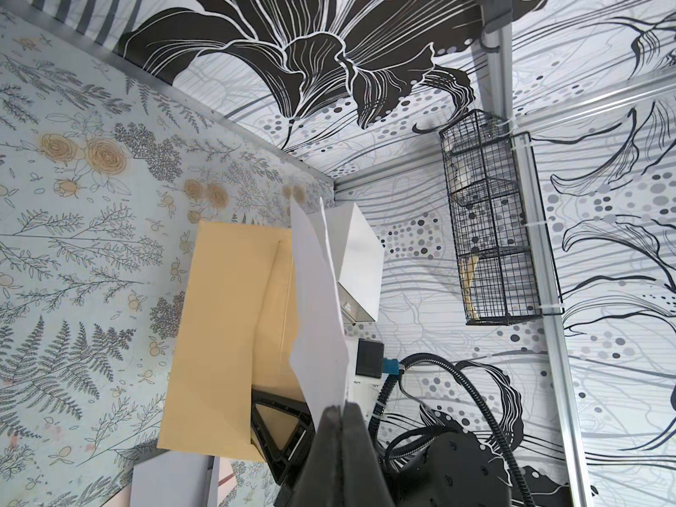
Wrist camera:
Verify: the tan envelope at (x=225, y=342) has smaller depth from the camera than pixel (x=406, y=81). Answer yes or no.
Yes.
